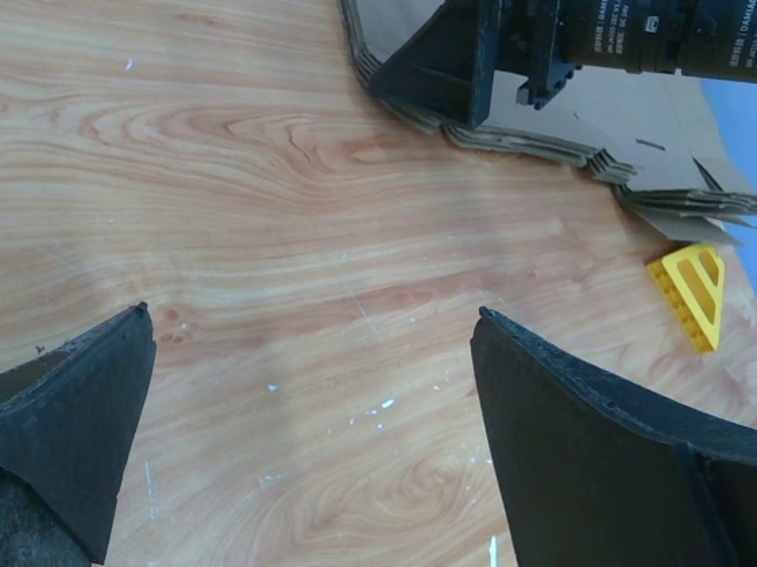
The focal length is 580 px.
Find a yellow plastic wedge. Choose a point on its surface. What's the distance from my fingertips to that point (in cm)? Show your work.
Where the fingertips would meet: at (312, 321), depth ≈ 14.9 cm
Yellow plastic wedge: at (687, 273), depth ≈ 54.6 cm
Ahead = object depth - fingertip depth = 54.6 - 14.9 = 39.7 cm
Right of the fingertips ≈ 35.1 cm
Down from the fingertips ≈ 0.2 cm
Distance = √(ahead² + right² + down²) = √(39.7² + 35.1² + 0.2²) = 53.0 cm
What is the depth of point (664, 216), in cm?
56.4
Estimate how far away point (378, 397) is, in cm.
30.7
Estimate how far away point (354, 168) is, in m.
0.36
